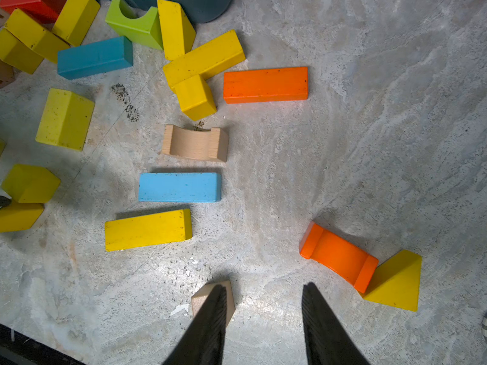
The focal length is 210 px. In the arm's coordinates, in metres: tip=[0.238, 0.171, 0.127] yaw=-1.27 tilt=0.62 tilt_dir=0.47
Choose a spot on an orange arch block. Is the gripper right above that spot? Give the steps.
Orange arch block: pixel (324, 247)
Where the gripper would land: (271, 246)
Gap right in the picture ≈ 0.050 m
Gap up in the picture ≈ 0.002 m
Picture right, in the arm's axes = (cos(yaw), sin(yaw)) = (cos(-1.27), sin(-1.27)) = (0.296, -0.955)
Picture up, in the arm's axes = (-sin(yaw), cos(yaw)) = (0.955, 0.296)
Move = gap right × picture right + gap up × picture up = 0.050 × (0.296, -0.955) + 0.002 × (0.955, 0.296) = (0.017, -0.047) m
Goal = tip + move = (0.238, 0.171) + (0.017, -0.047) = (0.255, 0.124) m
Distance to move = √(0.017² + (-0.047)²) = 0.050 m
Lined up (within 0.02 m)? 0.050 ≥ 0.02, so no
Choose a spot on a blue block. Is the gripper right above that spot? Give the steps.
Blue block: pixel (185, 187)
Where the gripper would land: (271, 246)
Gap right in the picture ≈ -0.088 m
Gap up in the picture ≈ 0.056 m
Picture right, in the arm's axes = (cos(yaw), sin(yaw)) = (cos(-1.27), sin(-1.27)) = (0.296, -0.955)
Picture up, in the arm's axes = (-sin(yaw), cos(yaw)) = (0.955, 0.296)
Move = gap right × picture right + gap up × picture up = -0.088 × (0.296, -0.955) + 0.056 × (0.955, 0.296) = (0.027, 0.101) m
Goal = tip + move = (0.238, 0.171) + (0.027, 0.101) = (0.265, 0.272) m
Distance to move = √(0.027² + 0.101²) = 0.105 m
Lined up (within 0.02 m)? 0.105 ≥ 0.02, so no
